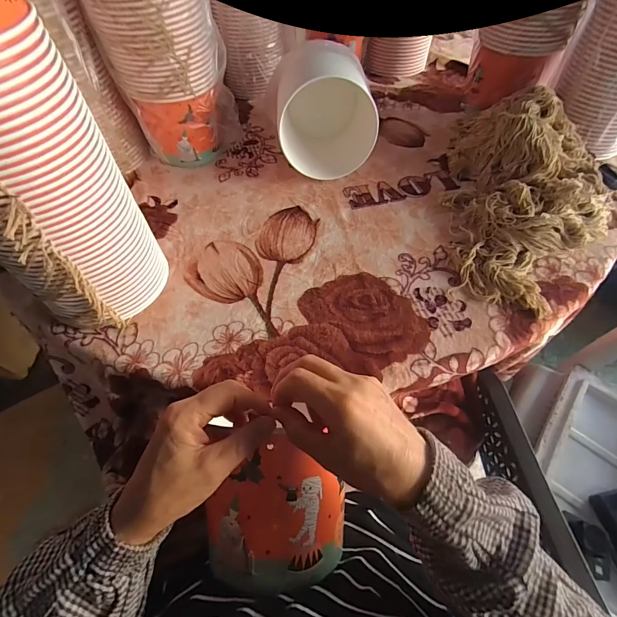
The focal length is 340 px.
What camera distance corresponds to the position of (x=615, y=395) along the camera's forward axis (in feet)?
2.33

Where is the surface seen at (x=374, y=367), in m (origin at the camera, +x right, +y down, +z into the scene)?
(0.082, 0.073, 0.421)

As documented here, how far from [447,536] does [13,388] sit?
155.3 cm

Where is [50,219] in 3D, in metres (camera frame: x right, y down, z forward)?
(-0.258, -0.089, 0.342)

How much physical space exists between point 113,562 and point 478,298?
18.68 inches

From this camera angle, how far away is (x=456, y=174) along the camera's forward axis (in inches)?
24.56

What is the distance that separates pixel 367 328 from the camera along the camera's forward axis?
45.4 cm

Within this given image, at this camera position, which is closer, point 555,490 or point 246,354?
point 246,354

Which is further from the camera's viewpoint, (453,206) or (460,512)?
(453,206)

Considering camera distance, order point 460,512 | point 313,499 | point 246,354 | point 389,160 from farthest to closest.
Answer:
point 389,160 → point 246,354 → point 313,499 → point 460,512

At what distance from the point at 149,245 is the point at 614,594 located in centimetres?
90.2

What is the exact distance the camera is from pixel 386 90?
83.5cm

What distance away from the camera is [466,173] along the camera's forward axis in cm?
62.6

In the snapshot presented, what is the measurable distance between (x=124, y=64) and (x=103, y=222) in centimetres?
29.0

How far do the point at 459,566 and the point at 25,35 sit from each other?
0.53 meters

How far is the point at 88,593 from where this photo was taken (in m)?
0.22

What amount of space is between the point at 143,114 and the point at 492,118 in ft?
1.98

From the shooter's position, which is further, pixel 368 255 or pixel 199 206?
pixel 199 206

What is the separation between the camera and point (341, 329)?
1.492 feet

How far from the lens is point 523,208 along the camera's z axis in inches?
20.35

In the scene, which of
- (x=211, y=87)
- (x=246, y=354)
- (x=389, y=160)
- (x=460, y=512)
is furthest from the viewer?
(x=389, y=160)

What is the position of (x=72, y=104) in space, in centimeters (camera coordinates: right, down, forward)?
(-23.2, -20.0, 33.6)

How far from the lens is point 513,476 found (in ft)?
1.48
